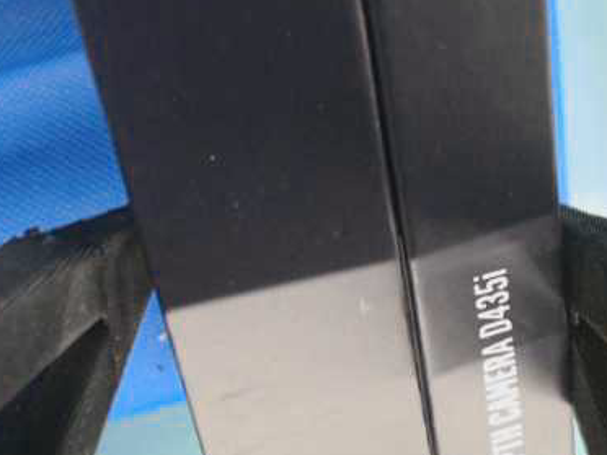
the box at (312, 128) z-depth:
11.9 cm
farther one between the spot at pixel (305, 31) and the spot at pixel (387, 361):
The spot at pixel (387, 361)
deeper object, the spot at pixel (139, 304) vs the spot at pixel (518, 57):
The spot at pixel (139, 304)
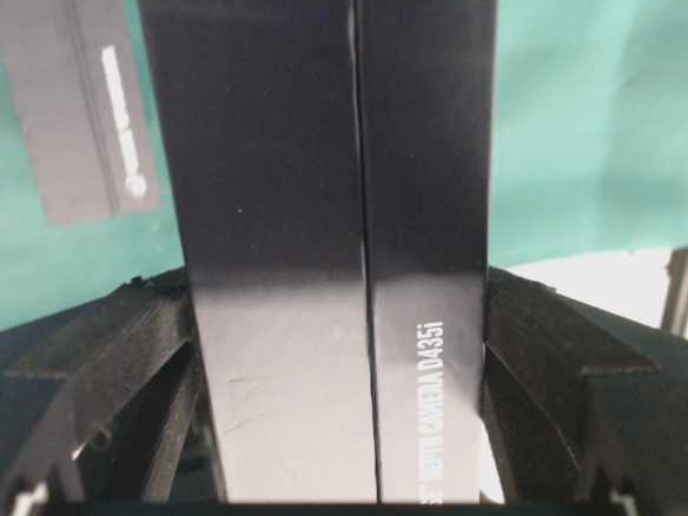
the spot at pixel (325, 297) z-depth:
12.6 cm
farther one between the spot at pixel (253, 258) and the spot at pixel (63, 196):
The spot at pixel (63, 196)
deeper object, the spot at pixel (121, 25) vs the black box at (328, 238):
The spot at pixel (121, 25)
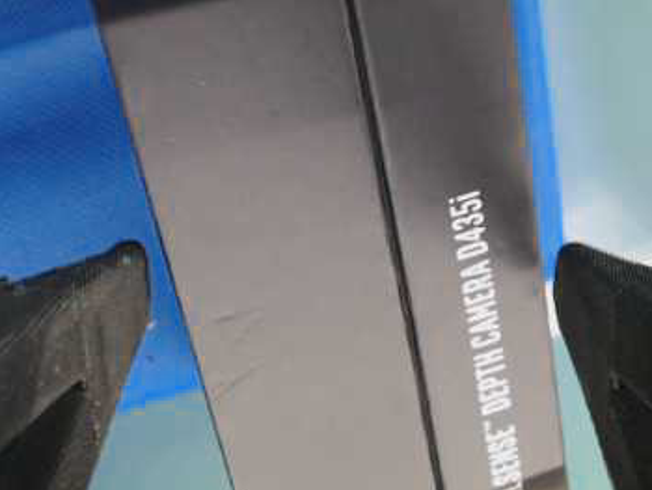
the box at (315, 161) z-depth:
15.7 cm
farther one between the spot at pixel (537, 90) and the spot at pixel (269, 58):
The spot at pixel (537, 90)
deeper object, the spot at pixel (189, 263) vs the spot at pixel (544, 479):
The spot at pixel (544, 479)
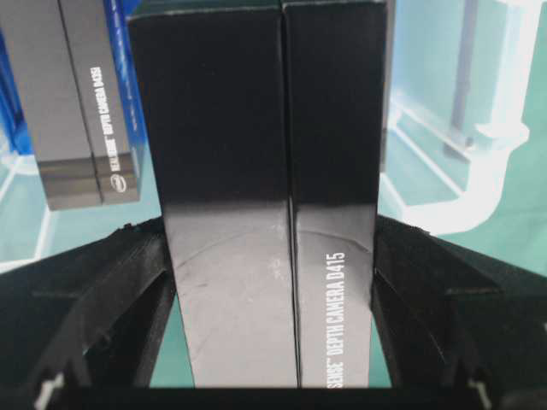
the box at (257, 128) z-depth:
11.9 cm
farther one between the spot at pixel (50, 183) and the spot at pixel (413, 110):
The spot at pixel (413, 110)
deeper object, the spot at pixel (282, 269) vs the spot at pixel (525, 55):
The spot at pixel (525, 55)
